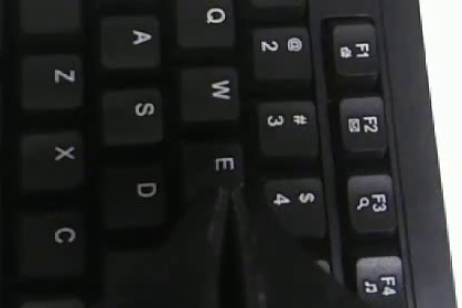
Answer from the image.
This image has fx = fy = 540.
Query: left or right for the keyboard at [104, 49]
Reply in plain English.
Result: Relative to my fingers, the keyboard at [104, 49] is on my left.
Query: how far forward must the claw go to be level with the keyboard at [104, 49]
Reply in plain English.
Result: Only counting the approach direction, the keyboard at [104, 49] is forward of the fingertip plane by 3.0cm.
